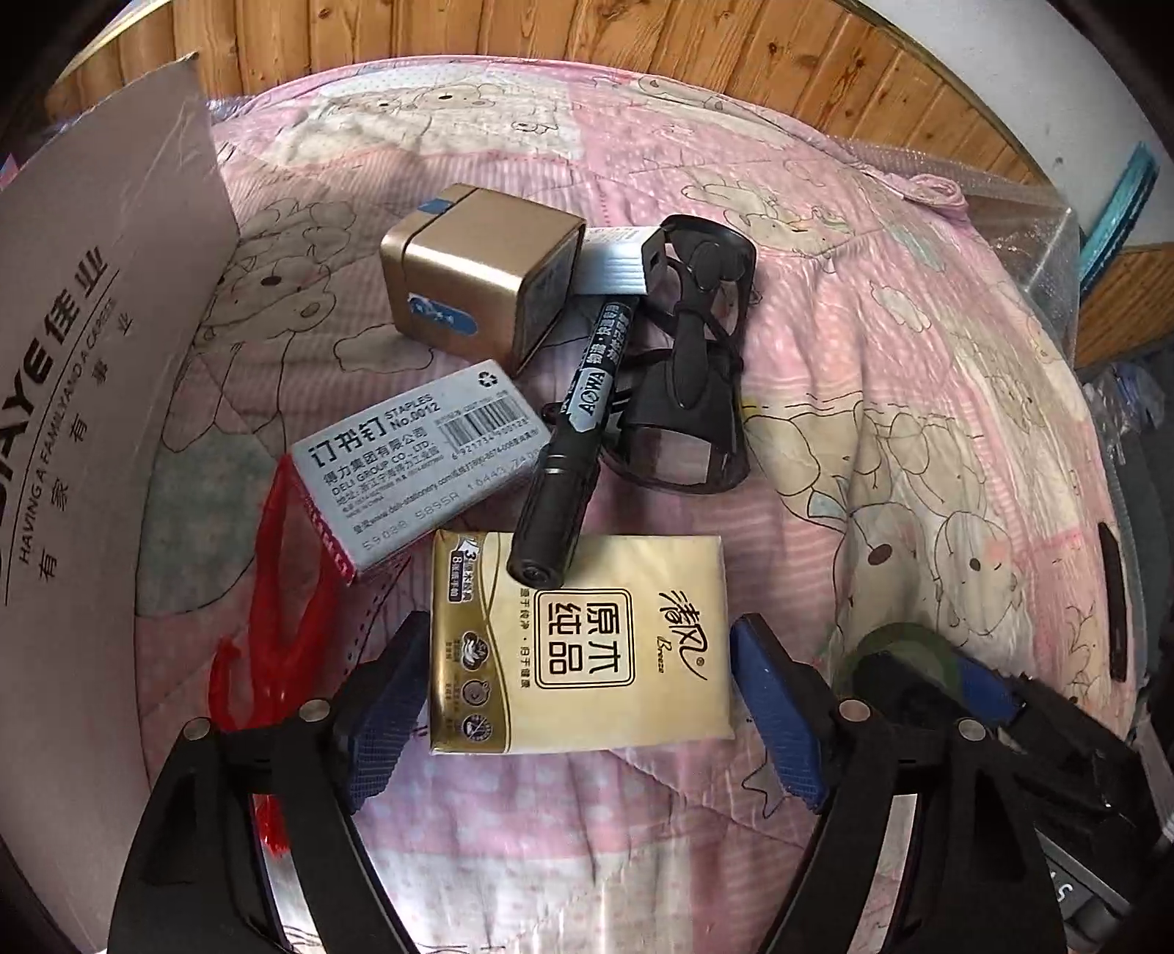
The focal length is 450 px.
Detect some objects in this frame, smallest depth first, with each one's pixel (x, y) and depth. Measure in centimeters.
- white staples box: [377, 480], 10.2 cm
- black marker pen: [564, 478], 10.9 cm
- gold metallic box: [472, 274], 11.4 cm
- small white box: [623, 260], 14.8 cm

